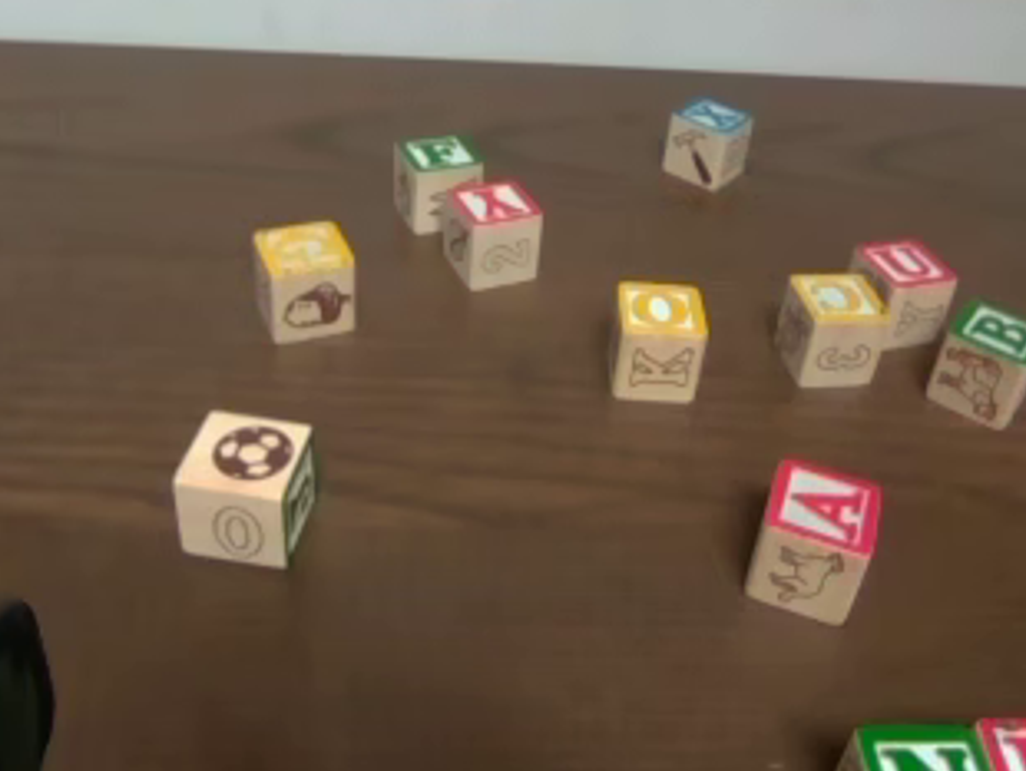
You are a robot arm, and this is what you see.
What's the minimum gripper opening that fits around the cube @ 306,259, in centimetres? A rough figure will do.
3
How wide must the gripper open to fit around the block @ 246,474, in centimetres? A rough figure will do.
4
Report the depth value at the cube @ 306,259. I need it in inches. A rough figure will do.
15
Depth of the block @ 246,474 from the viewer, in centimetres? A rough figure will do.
29
